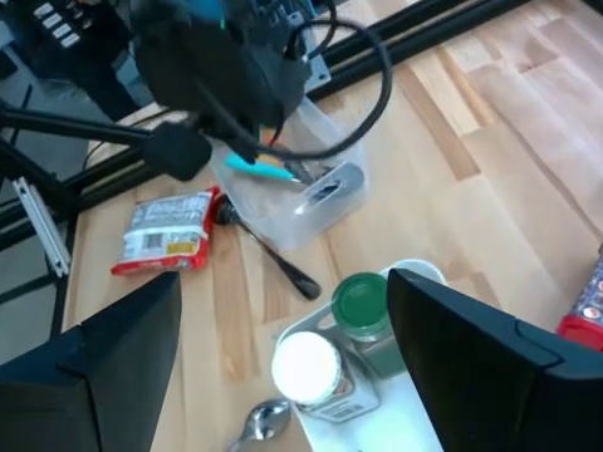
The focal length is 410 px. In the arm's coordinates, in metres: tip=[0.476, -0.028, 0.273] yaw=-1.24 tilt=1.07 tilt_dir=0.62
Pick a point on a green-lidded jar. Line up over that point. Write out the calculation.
Green-lidded jar: pixel (361, 293)
Going straight down, the gripper lands at: (439, 439)
Offset right in the image ≈ -0.015 m
Offset up in the image ≈ 0.075 m
Image right, in the arm's axes = (cos(yaw), sin(yaw)) = (cos(-1.24), sin(-1.24)) = (0.325, -0.946)
Image up, in the arm's axes = (-sin(yaw), cos(yaw)) = (0.946, 0.325)
Move = offset right * image right + offset up * image up = -0.015 * (0.325, -0.946) + 0.075 * (0.946, 0.325) = (0.066, 0.039) m
Target = tip + move = (0.476, -0.028) + (0.066, 0.039) = (0.542, 0.011) m
Length of the move = sqrt(0.066^2 + 0.039^2) = 0.077 m
Lined up before moving (within 0.02 m)? 0.077 >= 0.02, so no
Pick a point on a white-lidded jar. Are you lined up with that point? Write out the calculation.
White-lidded jar: pixel (322, 381)
Going straight down, the gripper lands at: (439, 439)
Offset right in the image ≈ -0.049 m
Offset up in the image ≈ 0.022 m
Image right, in the arm's axes = (cos(yaw), sin(yaw)) = (cos(-1.24), sin(-1.24)) = (0.325, -0.946)
Image up, in the arm's axes = (-sin(yaw), cos(yaw)) = (0.946, 0.325)
Move = offset right * image right + offset up * image up = -0.049 * (0.325, -0.946) + 0.022 * (0.946, 0.325) = (0.005, 0.054) m
Target = tip + move = (0.476, -0.028) + (0.005, 0.054) = (0.481, 0.026) m
Length of the move = sqrt(0.005^2 + 0.054^2) = 0.054 m
Lined up (within 0.02 m)? 0.054 >= 0.02, so no
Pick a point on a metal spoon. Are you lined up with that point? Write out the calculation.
Metal spoon: pixel (269, 416)
Going straight down, the gripper lands at: (439, 439)
Offset right in the image ≈ -0.134 m
Offset up in the image ≈ 0.027 m
Image right, in the arm's axes = (cos(yaw), sin(yaw)) = (cos(-1.24), sin(-1.24)) = (0.325, -0.946)
Image up, in the arm's axes = (-sin(yaw), cos(yaw)) = (0.946, 0.325)
Move = offset right * image right + offset up * image up = -0.134 * (0.325, -0.946) + 0.027 * (0.946, 0.325) = (-0.018, 0.136) m
Target = tip + move = (0.476, -0.028) + (-0.018, 0.136) = (0.458, 0.108) m
Length of the move = sqrt((-0.018)^2 + 0.136^2) = 0.137 m
Lined up (within 0.02 m)? 0.137 >= 0.02, so no
